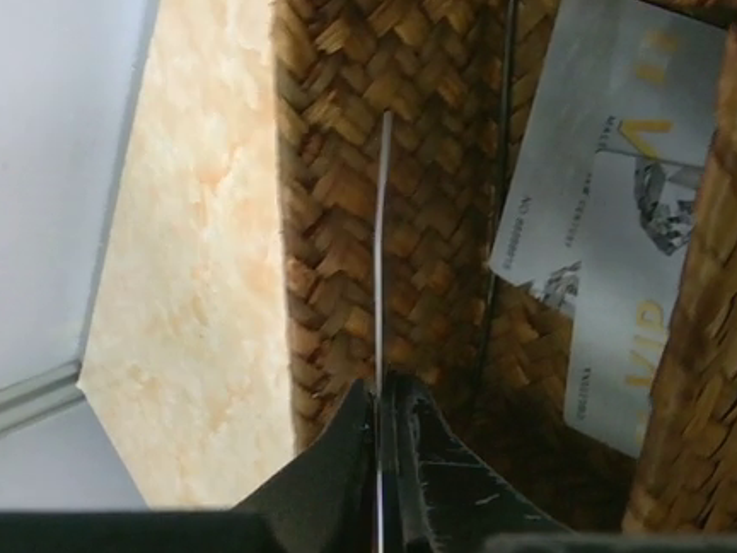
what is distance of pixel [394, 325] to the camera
Approximately 0.207 m.
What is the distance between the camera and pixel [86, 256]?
I'd say 0.509 m.
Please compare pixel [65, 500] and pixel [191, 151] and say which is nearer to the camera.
That would be pixel [191, 151].
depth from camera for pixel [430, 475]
It's roughly 0.098 m from the lens.
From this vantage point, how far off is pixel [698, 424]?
Maybe 0.118 m.
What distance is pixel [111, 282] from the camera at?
0.488 m or so.
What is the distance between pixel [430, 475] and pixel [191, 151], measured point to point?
Straight line: 0.283 m.
